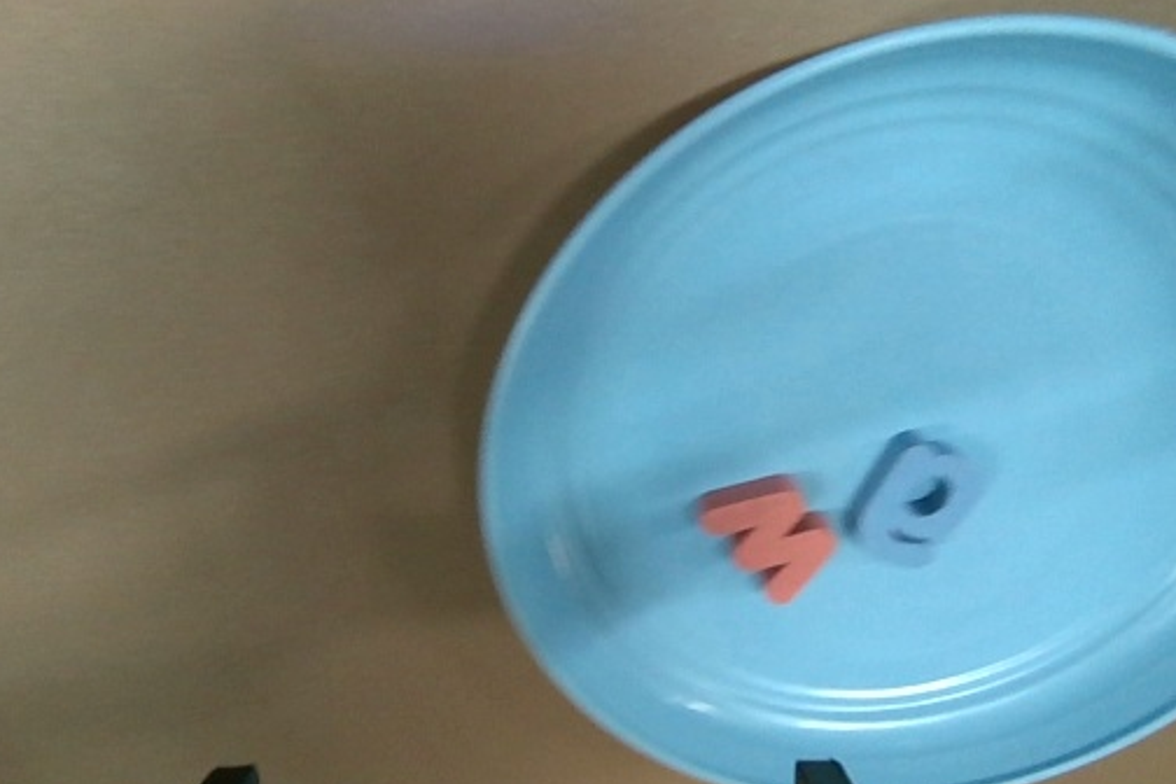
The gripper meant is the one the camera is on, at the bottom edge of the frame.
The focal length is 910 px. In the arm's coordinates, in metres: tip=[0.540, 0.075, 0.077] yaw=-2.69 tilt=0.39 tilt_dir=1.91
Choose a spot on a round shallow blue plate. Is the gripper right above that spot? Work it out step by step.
Round shallow blue plate: pixel (1030, 243)
Spot straight below the gripper: (555, 566)
Offset right in the picture ~ 0.102 m
Offset up in the picture ~ 0.076 m
Picture right, in the arm's axes = (cos(yaw), sin(yaw)) = (cos(-2.69), sin(-2.69)) = (-0.900, -0.436)
Picture up, in the arm's axes = (-sin(yaw), cos(yaw)) = (0.436, -0.900)
Move = offset right * picture right + offset up * picture up = 0.102 * (-0.900, -0.436) + 0.076 * (0.436, -0.900) = (-0.059, -0.113) m
Goal = tip + move = (0.540, 0.075) + (-0.059, -0.113) = (0.481, -0.038) m
Distance to move = sqrt((-0.059)**2 + (-0.113)**2) = 0.127 m
Lined up (within 0.02 m)? 0.127 >= 0.02, so no
